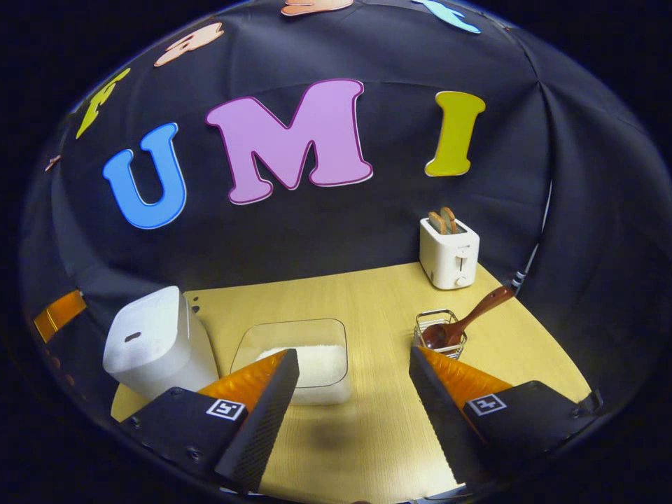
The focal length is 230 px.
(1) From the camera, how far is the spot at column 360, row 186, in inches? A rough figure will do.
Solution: 21in.
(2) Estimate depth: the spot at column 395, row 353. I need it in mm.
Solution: 392mm.
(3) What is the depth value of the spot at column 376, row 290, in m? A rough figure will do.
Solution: 0.61m.
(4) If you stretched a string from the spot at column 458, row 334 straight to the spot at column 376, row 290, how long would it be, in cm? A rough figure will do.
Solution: 33cm.
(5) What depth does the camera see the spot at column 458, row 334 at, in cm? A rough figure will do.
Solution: 29cm.
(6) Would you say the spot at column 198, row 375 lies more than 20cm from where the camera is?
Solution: Yes.
